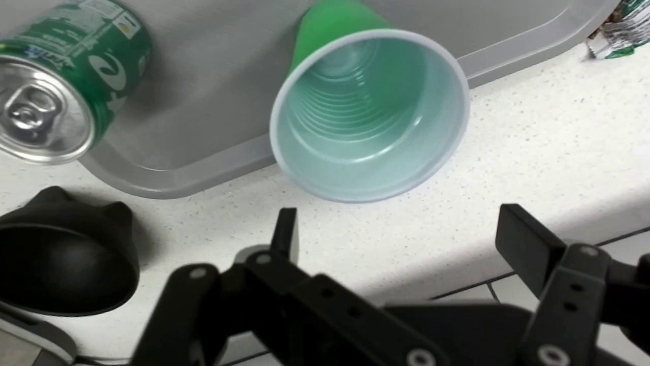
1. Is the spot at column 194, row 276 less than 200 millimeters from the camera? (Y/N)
Y
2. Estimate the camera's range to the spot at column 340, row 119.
246 millimeters
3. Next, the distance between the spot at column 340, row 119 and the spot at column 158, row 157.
163 millimeters
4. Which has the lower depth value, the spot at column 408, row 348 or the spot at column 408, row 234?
the spot at column 408, row 348
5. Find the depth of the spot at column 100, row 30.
194 millimeters
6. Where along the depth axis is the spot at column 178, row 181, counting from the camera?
315 millimeters
